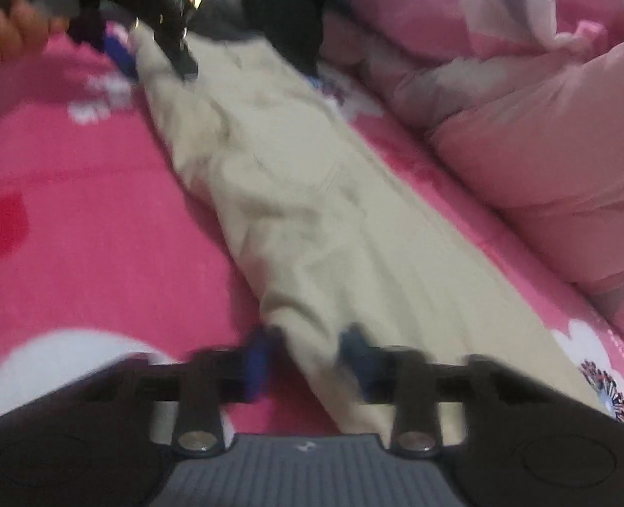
The spot at pixel x=70, y=12 or the spot at pixel x=388, y=210: which one is nearer the camera? the spot at pixel x=70, y=12
What's the camera depth reading for the spot at pixel x=195, y=108? 9.4 inches
What is the distance between the camera and the spot at pixel x=374, y=99? 24.7 inches
Could you figure out which of the spot at pixel x=45, y=356 and the spot at pixel x=47, y=54 is farther away? the spot at pixel x=47, y=54
please estimate depth for the spot at pixel x=100, y=36 8.6 inches
